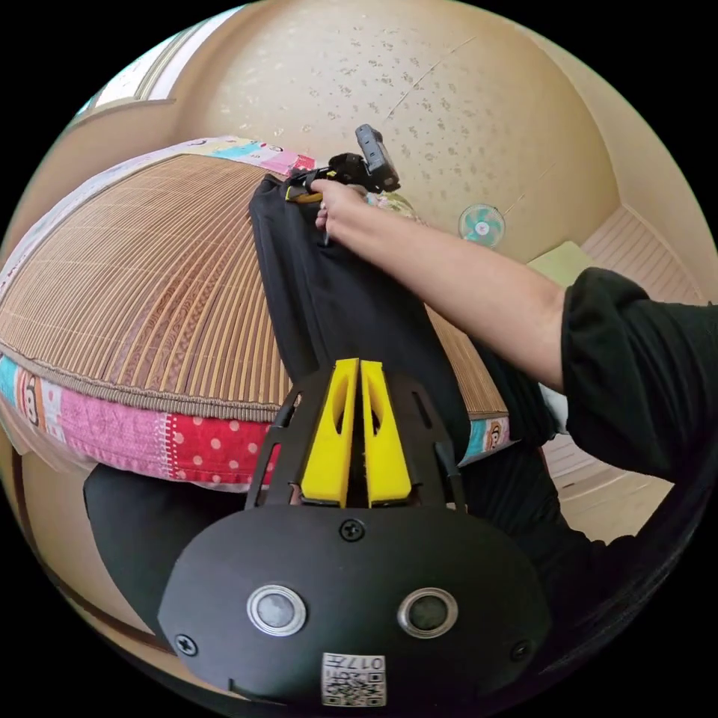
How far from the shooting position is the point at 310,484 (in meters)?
0.061

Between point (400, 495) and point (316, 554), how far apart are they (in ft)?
0.105

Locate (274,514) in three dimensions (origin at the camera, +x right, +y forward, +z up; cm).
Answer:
(-2.5, 4.7, -4.1)

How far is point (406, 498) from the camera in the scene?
0.060 metres

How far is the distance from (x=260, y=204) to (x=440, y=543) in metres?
0.455

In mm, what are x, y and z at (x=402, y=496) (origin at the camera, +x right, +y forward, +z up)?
(12, 60, -42)

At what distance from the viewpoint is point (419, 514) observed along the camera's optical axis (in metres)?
0.049

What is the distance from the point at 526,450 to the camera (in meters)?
0.423

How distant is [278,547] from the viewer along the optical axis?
1.56 inches

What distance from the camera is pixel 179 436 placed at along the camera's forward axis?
0.353 feet

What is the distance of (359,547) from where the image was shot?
0.137 feet

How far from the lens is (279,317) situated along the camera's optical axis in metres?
0.190

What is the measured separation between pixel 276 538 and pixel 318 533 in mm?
12

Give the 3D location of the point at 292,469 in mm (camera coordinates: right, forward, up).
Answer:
(-24, 65, -35)

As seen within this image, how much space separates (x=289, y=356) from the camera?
7.02 inches

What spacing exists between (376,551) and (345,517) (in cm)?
1.2

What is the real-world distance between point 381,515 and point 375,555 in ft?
0.037
